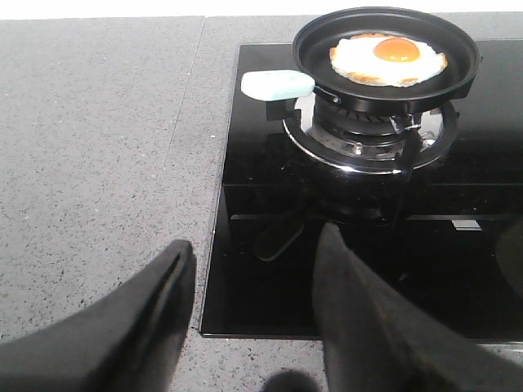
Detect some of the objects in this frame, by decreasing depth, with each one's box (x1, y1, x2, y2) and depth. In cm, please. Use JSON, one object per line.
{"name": "black frying pan", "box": [293, 7, 481, 115], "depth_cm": 41.0}
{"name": "fried egg", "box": [329, 33, 448, 87], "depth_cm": 38.2}
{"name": "black gas stove", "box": [200, 40, 523, 342], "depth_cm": 33.0}

